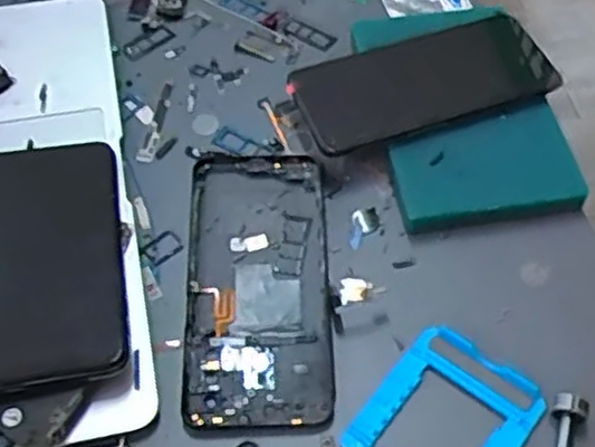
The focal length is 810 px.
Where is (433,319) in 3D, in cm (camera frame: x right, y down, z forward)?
(7.3, 5.1, 43.4)

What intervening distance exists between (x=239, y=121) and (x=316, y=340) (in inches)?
6.59

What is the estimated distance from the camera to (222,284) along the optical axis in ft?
1.449

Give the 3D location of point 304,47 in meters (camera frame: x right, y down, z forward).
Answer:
(0.005, -0.121, 0.555)

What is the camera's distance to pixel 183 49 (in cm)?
55.8

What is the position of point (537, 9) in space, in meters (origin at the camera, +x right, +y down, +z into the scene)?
(0.505, -0.450, 1.692)

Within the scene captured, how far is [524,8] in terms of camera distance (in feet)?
5.611

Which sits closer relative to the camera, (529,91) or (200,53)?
(529,91)

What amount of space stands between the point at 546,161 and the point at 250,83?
197mm

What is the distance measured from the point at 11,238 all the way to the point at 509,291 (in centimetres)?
27.4

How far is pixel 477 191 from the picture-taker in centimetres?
46.2

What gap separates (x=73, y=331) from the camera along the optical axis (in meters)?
0.407

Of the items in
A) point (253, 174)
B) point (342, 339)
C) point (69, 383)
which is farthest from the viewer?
point (253, 174)

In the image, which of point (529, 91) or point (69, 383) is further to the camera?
point (529, 91)

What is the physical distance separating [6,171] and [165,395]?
169mm

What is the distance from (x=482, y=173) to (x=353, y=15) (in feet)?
0.567

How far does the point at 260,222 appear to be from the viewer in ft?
1.524

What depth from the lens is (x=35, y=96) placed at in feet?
1.692

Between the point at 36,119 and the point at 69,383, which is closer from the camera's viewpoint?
the point at 69,383

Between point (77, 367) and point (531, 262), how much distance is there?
0.825 feet

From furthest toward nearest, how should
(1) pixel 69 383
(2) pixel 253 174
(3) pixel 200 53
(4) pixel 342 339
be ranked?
(3) pixel 200 53 → (2) pixel 253 174 → (4) pixel 342 339 → (1) pixel 69 383

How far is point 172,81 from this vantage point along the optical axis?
0.539m

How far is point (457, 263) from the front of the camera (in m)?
0.454
